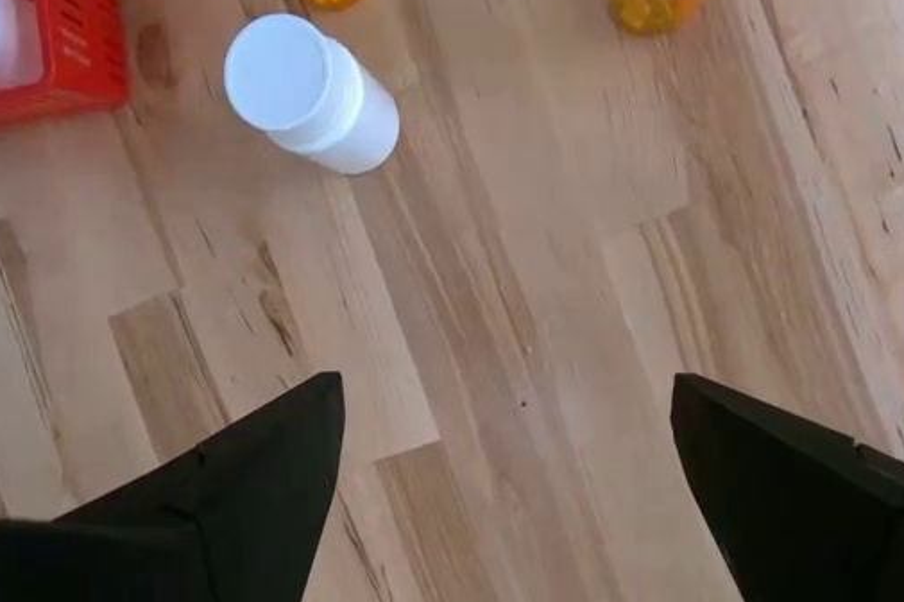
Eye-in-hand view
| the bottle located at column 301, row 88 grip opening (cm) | 4 |
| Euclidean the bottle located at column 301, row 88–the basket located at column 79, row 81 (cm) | 12 |
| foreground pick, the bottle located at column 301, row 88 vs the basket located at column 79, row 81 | bottle |
